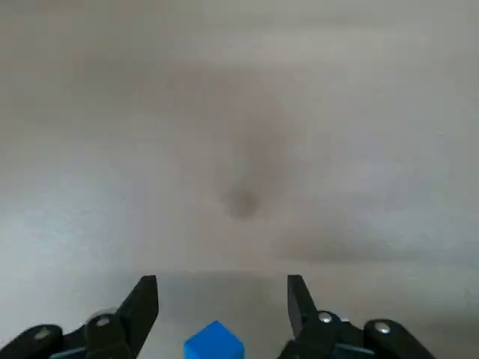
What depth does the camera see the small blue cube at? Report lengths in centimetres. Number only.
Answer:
12.6
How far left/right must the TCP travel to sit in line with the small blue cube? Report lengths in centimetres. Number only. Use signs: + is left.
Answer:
+0.3
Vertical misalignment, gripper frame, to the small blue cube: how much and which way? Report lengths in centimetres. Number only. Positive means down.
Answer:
+1.4
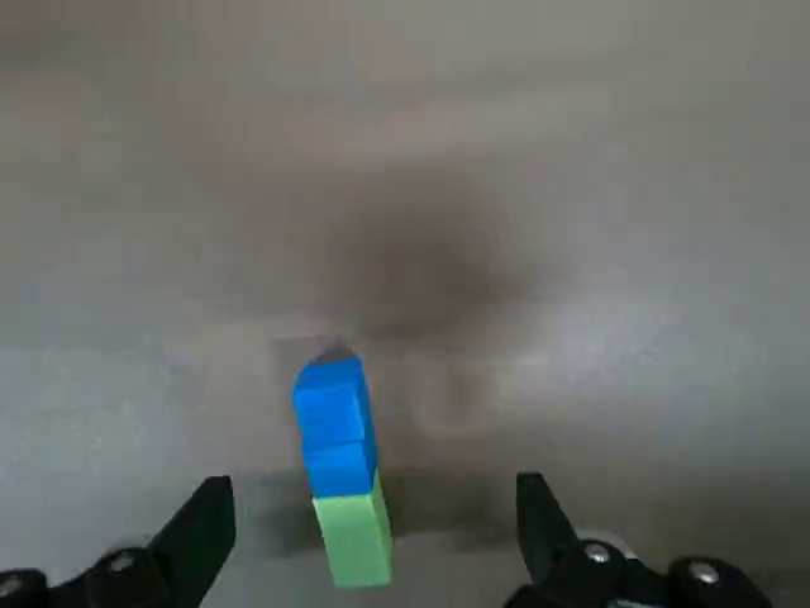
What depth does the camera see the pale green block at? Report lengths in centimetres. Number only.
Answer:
15.0
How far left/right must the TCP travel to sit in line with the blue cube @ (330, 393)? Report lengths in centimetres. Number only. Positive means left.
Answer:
+1.3
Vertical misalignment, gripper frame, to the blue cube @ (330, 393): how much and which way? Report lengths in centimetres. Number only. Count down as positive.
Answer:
-3.2
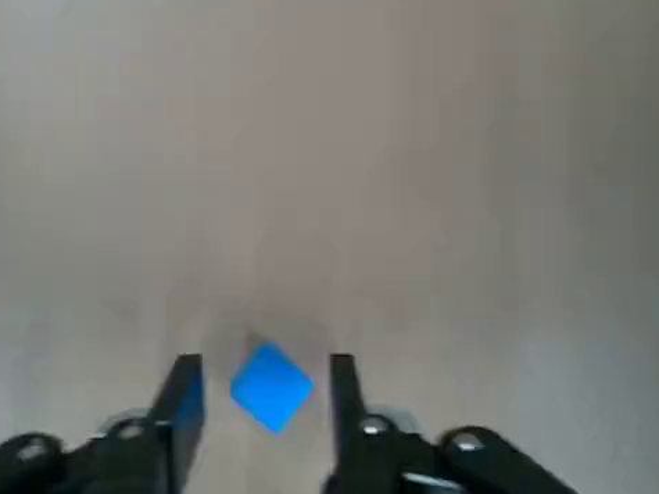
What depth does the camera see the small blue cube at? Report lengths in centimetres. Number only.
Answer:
18.9
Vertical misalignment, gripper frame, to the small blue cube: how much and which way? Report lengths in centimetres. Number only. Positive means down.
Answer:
+1.9
